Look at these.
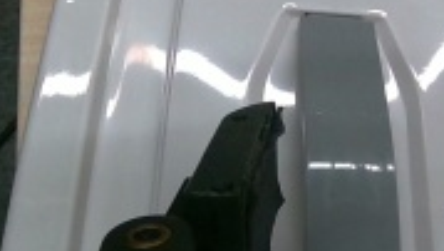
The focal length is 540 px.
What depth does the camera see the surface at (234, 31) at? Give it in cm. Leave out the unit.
17.8

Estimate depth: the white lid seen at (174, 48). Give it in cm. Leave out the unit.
17.6

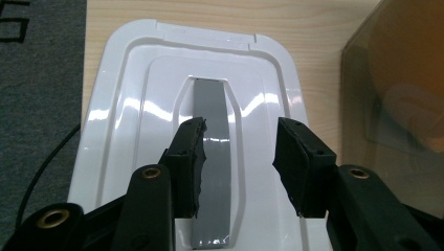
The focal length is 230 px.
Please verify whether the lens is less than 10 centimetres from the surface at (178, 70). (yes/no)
No.

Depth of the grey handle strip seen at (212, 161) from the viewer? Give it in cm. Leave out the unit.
15.2

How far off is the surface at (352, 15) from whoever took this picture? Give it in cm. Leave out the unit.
28.6

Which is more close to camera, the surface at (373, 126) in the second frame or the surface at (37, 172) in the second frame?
surface at (373, 126) in the second frame

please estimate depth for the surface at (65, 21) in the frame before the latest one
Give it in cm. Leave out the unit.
17.6

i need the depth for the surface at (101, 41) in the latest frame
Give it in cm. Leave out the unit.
19.5

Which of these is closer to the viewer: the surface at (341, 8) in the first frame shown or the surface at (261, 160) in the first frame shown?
surface at (261, 160) in the first frame shown

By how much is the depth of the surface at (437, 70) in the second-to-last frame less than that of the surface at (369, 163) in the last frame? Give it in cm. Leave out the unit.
3.1

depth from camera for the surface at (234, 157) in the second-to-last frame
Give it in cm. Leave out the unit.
8.8

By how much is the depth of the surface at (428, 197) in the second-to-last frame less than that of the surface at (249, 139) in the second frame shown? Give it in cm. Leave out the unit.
2.9

